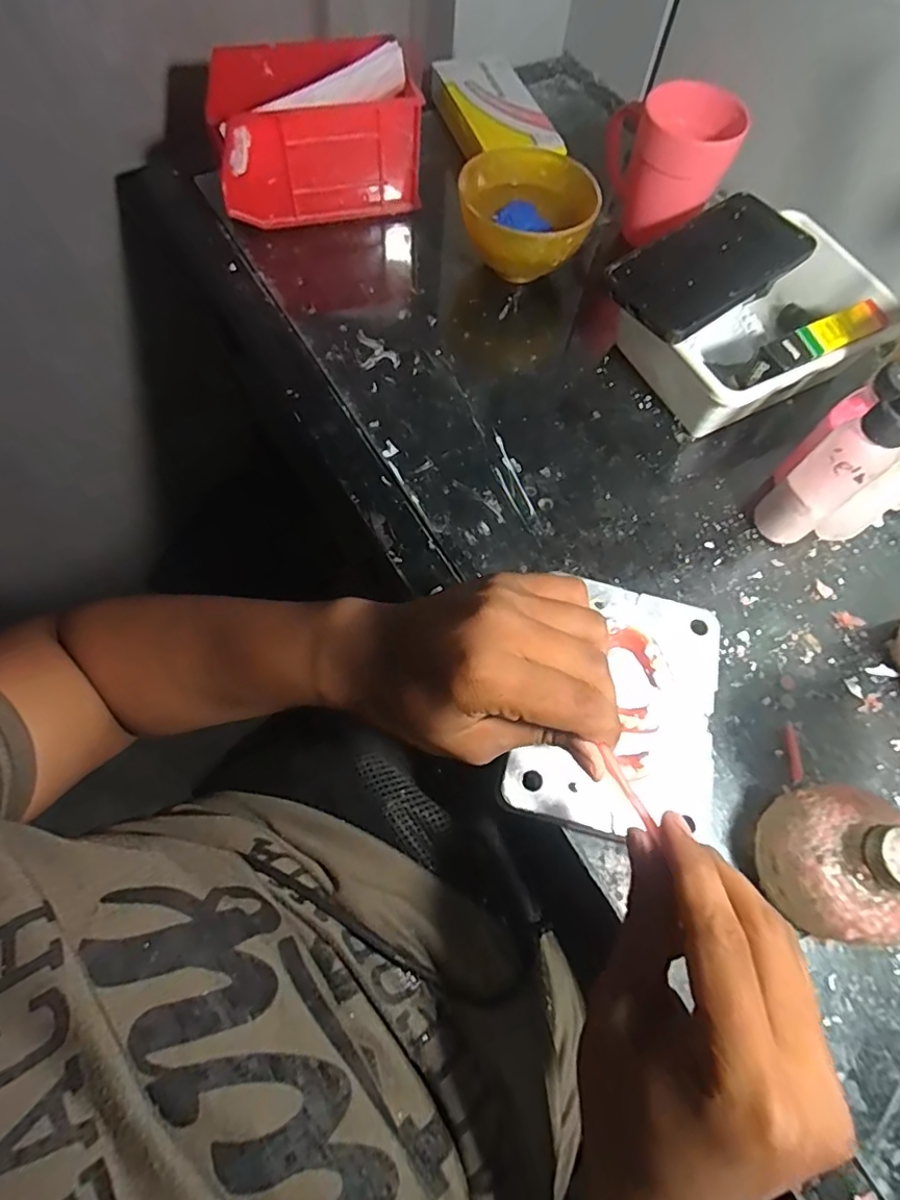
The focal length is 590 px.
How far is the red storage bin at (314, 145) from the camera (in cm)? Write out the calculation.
Opposite edges: (205, 118), (421, 118)
True size ≈ 18.1 cm
Apparent size = 421 - 205 = 216 px
Distance = focal length * true size / apparent size = 590 * 18.1 / 216 = 49.4 cm
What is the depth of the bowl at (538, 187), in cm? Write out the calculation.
Opposite edges: (458, 201), (602, 201)
True size ≈ 12.1 cm
Apparent size = 602 - 458 = 144 px
Distance = focal length * true size / apparent size = 590 * 12.1 / 144 = 49.6 cm
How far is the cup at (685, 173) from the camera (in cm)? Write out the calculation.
Opposite edges: (668, 81), (668, 232)
True size ≈ 12.6 cm
Apparent size = 232 - 81 = 151 px
Distance = focal length * true size / apparent size = 590 * 12.6 / 151 = 49.2 cm
